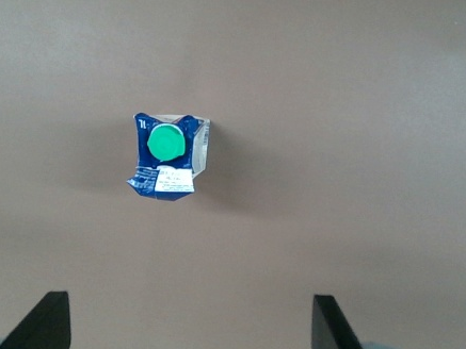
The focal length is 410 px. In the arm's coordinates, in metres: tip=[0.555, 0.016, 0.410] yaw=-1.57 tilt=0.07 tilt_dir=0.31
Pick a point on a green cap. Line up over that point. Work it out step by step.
Green cap: at (166, 143)
Spot straight below the gripper: (218, 182)
Gap right in the picture ≈ -0.042 m
Gap up in the picture ≈ 0.059 m
Picture right, in the arm's axes = (cos(yaw), sin(yaw)) = (cos(-1.57), sin(-1.57)) = (0.001, -1.000)
Picture up, in the arm's axes = (-sin(yaw), cos(yaw)) = (1.000, 0.001)
Move = gap right × picture right + gap up × picture up = -0.042 × (0.001, -1.000) + 0.059 × (1.000, 0.001) = (0.059, 0.042) m
New position = tip + move = (0.555, 0.016) + (0.059, 0.042) = (0.614, 0.058) m
Distance to move = √(0.059² + 0.042²) = 0.072 m
Already lined up (within 0.02 m)? 0.072 ≥ 0.02, so no
